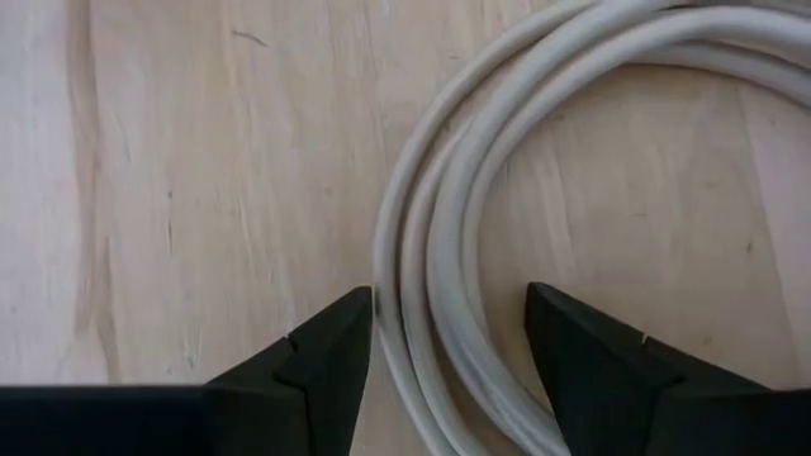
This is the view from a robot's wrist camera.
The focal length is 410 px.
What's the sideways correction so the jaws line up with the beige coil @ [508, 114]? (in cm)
1.2 cm to the right
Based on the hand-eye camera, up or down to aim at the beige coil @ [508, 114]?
Up
